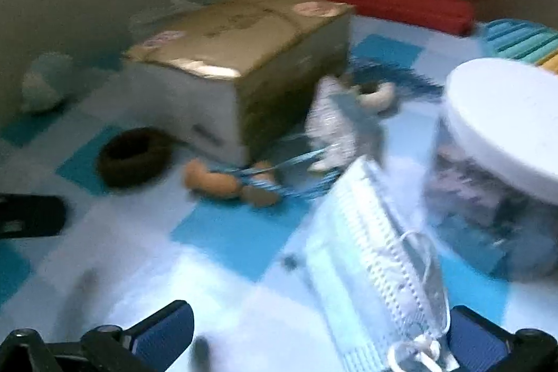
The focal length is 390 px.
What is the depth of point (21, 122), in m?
0.248
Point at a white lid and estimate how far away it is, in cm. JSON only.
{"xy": [530, 170], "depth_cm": 13.1}
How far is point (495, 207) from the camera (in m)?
0.153
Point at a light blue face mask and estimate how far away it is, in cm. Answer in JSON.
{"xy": [377, 276], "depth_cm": 13.5}
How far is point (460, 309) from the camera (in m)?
0.133
